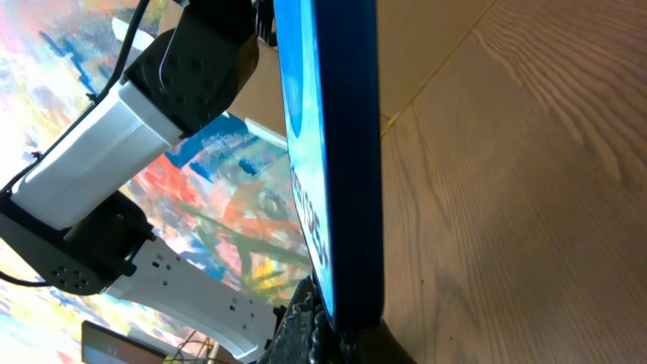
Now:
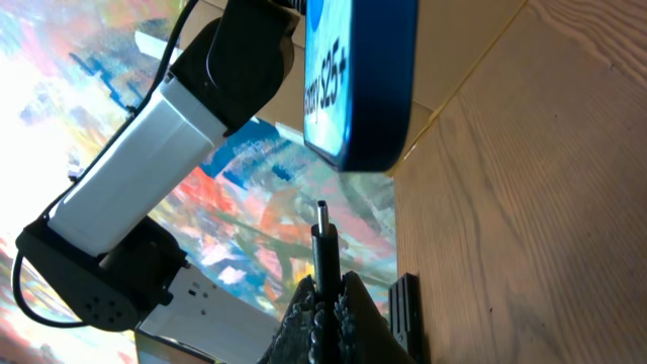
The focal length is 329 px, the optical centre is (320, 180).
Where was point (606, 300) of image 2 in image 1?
[502, 263]
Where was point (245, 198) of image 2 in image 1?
[210, 190]
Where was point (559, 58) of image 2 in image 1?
[489, 78]
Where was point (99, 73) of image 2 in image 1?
[70, 54]
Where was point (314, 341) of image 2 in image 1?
on the gripper
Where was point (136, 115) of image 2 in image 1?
moved
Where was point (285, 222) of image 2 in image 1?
[248, 217]
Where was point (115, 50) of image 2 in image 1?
[90, 33]
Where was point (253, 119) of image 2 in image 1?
[223, 113]
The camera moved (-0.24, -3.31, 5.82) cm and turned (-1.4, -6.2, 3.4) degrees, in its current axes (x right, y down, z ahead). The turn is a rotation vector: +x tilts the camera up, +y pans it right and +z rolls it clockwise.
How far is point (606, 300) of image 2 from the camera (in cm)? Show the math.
Match in image 1: (502, 263)
Lens distortion: small
With the camera's turn undone = (502, 263) rotated by (1.4, 6.2, -3.4) degrees = (555, 247)
Shift in y = 247 - 300 = -53 px
Pixels from centre = 247 - 180 = 67 px
Depth = (focal length * move down - pixels from centre * move ahead) / shift = (329 * (-3.31) - 67 * 5.82) / (-53) = (-1088.99 - 389.94) / (-53) = -1478.93 / (-53) = 27.9 cm
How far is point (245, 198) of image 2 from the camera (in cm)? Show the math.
Match in image 1: (210, 190)
Lens distortion: small
With the camera's turn undone = (210, 190) rotated by (1.4, 6.2, -3.4) degrees = (249, 187)
Shift in y = 187 - 198 = -11 px
Pixels from centre = 187 - 180 = 7 px
Depth = (focal length * move down - pixels from centre * move ahead) / shift = (329 * (-3.31) - 7 * 5.82) / (-11) = (-1088.99 - 40.74) / (-11) = -1129.73 / (-11) = 102.7 cm
